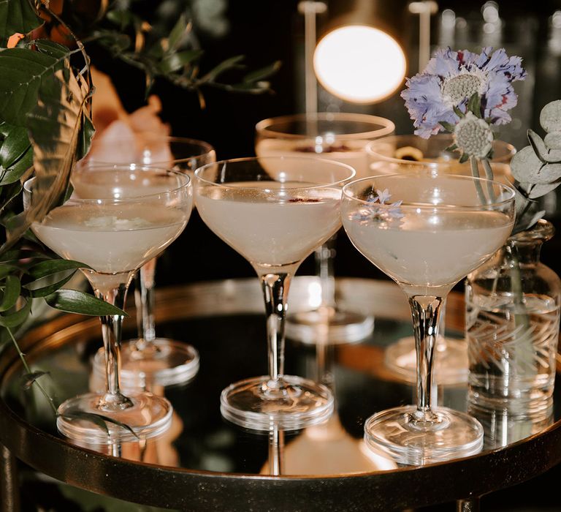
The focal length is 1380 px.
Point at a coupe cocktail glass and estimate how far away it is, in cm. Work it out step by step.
Pixel: (426, 271)
Edge pixels: (422, 462), (429, 172)
Span in pixels = √((429 - 422)² + (462 - 172)²) = 290 px
Physical span ≈ 15.7 cm
Depth = focal length · physical span / span in pixels = 1380 · 15.7 / 290 = 74.7 cm
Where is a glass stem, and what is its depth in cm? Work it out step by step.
Pixel: (425, 349)
Edge pixels: (425, 295), (425, 421)
Span in pixels = 421 - 295 = 126 px
Physical span ≈ 7.1 cm
Depth = focal length · physical span / span in pixels = 1380 · 7.1 / 126 = 77.8 cm
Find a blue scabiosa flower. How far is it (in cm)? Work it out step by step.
Pixel: (461, 87)
Edge pixels: (407, 106), (524, 69)
Span in pixels = √((524 - 407)² + (106 - 69)²) = 123 px
Physical span ≈ 6.5 cm
Depth = focal length · physical span / span in pixels = 1380 · 6.5 / 123 = 72.9 cm
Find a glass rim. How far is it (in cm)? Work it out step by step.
Pixel: (431, 206)
Edge pixels: (343, 189), (514, 193)
Span in pixels = √((514 - 343)² + (193 - 189)²) = 171 px
Physical span ≈ 9.3 cm
Depth = focal length · physical span / span in pixels = 1380 · 9.3 / 171 = 75.1 cm
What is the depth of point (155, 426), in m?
0.806
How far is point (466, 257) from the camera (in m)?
0.733
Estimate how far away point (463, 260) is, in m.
0.735
